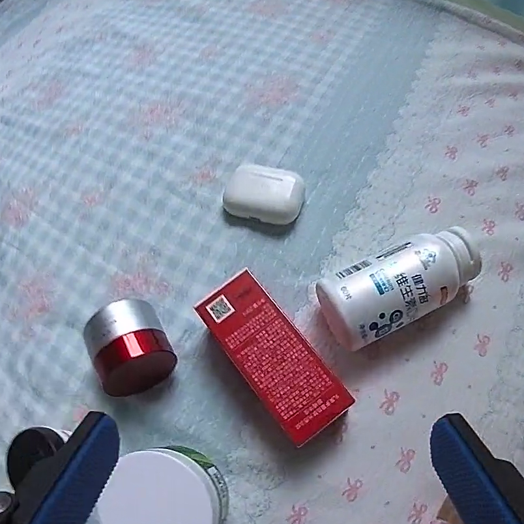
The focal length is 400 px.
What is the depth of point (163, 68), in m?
0.35
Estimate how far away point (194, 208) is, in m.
0.30
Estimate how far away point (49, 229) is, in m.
0.30
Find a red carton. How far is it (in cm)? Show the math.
Location: (274, 356)
Opposite edges: (220, 287), (328, 426)
Span in the image = sqrt((328 - 220)**2 + (426 - 287)**2) = 176 px
Real span ~ 10.3 cm
Depth = focal length * real span / span in the image = 400 * 10.3 / 176 = 23.4 cm
